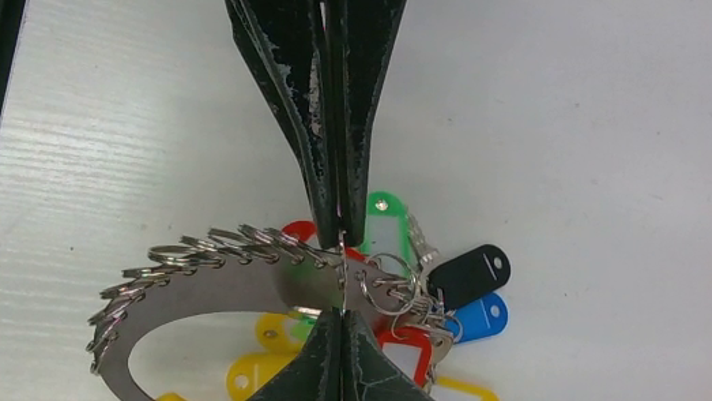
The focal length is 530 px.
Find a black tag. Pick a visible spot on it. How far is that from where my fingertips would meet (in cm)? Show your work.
Where the fingertips would meet: at (343, 321), depth ≈ 14.9 cm
Black tag: at (478, 272), depth ≈ 24.9 cm
Forward = object depth − fingertip depth = 24.9 − 14.9 = 10.0 cm
Right of the fingertips ≈ 6.2 cm
Down from the fingertips ≈ -1.2 cm
Distance = √(forward² + right² + down²) = √(10.0² + 6.2² + (-1.2)²) = 11.8 cm
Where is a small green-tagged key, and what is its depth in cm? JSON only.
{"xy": [387, 235], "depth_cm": 23.0}
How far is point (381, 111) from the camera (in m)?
0.25
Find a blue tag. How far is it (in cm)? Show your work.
Position in the image: (483, 317)
Edge pixels: (470, 304), (486, 336)
Size in the image = √((486 − 470)² + (336 − 304)²) = 36 px
Actual size ≈ 1.7 cm
Distance = focal length × actual size ÷ size in the image = 530 × 1.7 ÷ 36 = 25.0 cm
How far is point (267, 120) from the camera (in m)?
0.23
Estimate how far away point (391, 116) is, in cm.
25.2
